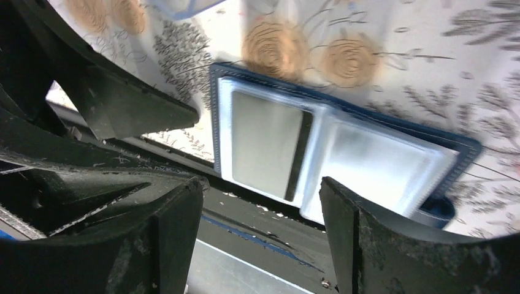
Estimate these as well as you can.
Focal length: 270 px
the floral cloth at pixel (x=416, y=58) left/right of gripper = Right.
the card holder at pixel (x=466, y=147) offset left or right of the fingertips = Right: 108 millimeters.
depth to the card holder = 137 millimeters.
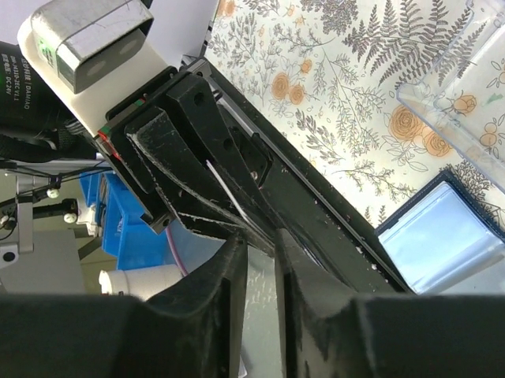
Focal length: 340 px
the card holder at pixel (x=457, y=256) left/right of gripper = Right.
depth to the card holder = 308 millimeters.
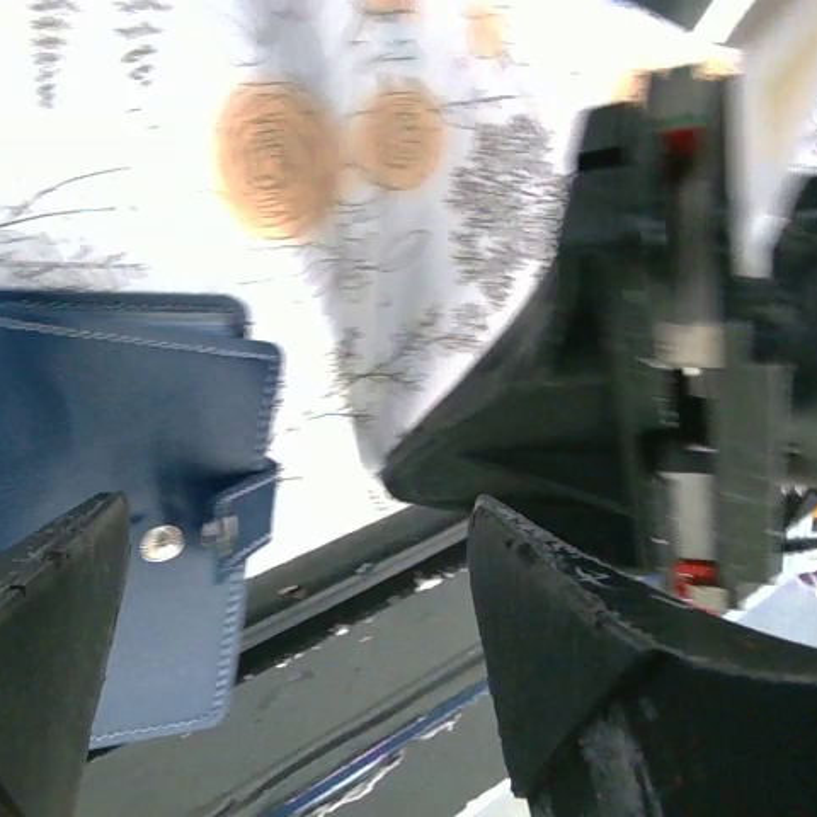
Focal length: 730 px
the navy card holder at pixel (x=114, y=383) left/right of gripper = Left.
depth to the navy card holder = 171 millimeters.
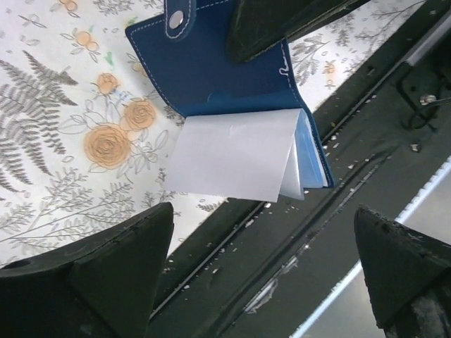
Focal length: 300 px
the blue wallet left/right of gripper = Left.
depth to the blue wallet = 195 millimeters.
